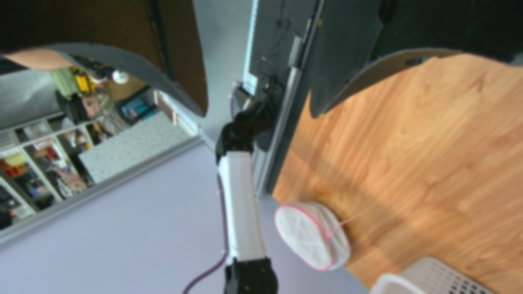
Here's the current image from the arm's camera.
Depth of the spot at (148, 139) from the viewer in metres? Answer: Estimated at 2.64 m.
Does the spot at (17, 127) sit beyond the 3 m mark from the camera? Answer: yes
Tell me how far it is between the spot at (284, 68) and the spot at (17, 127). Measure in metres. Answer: Around 4.79 m, point to point.
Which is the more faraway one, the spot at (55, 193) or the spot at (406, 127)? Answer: That's the spot at (55, 193).
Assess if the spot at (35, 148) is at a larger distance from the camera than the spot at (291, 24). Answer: yes
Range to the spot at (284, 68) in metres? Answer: 0.51 m.
